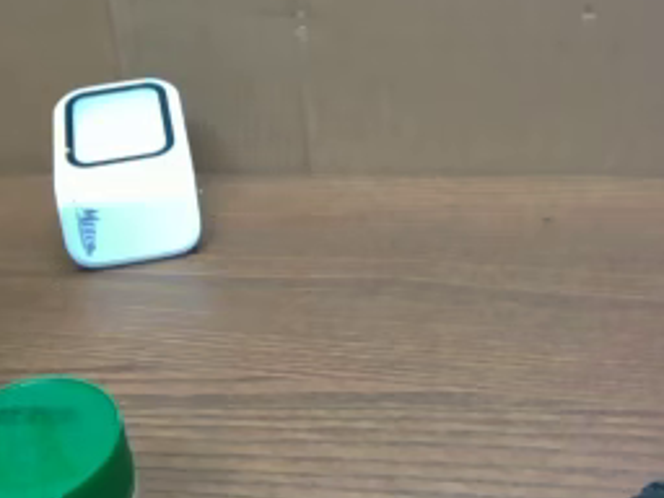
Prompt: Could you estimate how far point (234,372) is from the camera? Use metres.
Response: 0.434 metres

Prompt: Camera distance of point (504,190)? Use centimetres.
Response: 60.4 centimetres

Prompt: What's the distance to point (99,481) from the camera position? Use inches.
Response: 9.8 inches

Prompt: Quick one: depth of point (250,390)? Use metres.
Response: 0.420 metres

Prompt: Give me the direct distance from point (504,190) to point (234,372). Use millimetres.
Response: 261 millimetres

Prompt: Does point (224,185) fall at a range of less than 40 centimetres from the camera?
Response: no

